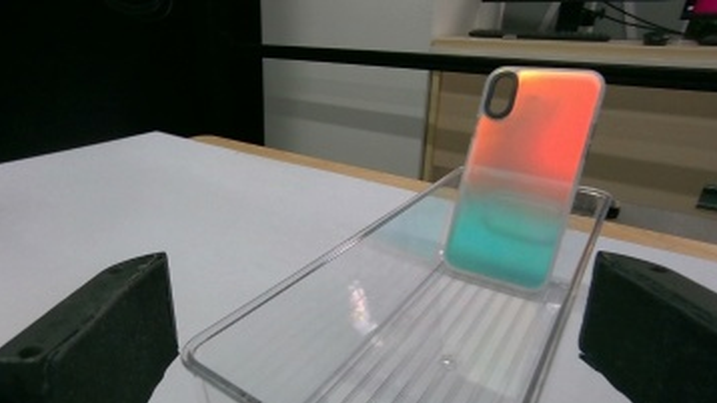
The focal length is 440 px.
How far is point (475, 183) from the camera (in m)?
0.31
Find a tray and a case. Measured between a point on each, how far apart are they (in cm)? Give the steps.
Tray: pixel (317, 291), depth ≈ 19.3 cm
Case: pixel (521, 175), depth ≈ 29.2 cm
Offset across the image ≈ 14.8 cm
Depth offset = 29.2 − 19.3 = 9.9 cm
Straight-line distance = √(offset across the image² + depth offset²) = √(14.8² + 9.9²) = 17.8 cm
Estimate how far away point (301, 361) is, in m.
0.20
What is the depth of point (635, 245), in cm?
36.8
